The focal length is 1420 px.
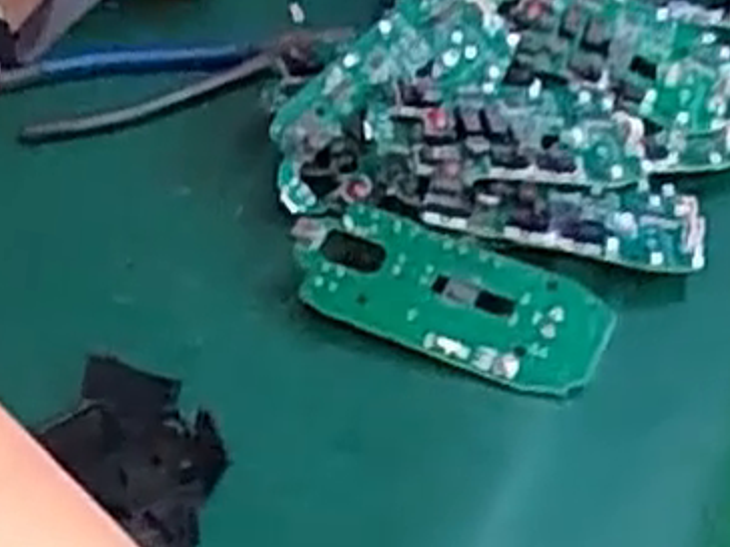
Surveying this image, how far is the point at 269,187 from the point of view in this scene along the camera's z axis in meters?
0.512

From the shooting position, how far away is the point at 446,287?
0.453m

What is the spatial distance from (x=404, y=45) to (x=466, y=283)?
0.100m

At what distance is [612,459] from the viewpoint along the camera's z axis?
1.356ft

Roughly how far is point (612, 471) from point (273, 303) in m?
0.116

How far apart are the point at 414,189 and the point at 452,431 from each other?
95mm

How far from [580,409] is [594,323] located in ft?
0.101

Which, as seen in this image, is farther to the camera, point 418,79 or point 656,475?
point 418,79

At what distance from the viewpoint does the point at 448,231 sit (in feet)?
1.529

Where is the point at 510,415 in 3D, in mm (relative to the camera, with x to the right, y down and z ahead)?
(41, 42, 425)

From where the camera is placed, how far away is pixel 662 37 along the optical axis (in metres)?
0.549

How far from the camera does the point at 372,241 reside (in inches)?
18.23

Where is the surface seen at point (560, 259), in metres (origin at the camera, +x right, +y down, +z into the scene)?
(0.060, -0.004, 0.465)

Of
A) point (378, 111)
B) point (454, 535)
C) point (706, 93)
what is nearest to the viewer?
point (454, 535)

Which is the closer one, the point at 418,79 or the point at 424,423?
the point at 424,423

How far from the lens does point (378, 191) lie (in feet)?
1.587

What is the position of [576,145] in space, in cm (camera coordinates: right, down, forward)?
(6.9, -4.3, 50.1)

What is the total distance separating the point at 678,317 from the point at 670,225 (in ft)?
0.117

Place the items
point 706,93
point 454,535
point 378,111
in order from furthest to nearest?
point 706,93 > point 378,111 > point 454,535

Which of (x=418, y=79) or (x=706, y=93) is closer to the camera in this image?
(x=418, y=79)

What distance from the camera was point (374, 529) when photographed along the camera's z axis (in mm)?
390

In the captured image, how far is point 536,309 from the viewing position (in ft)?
1.461

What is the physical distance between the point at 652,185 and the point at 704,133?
4.1cm
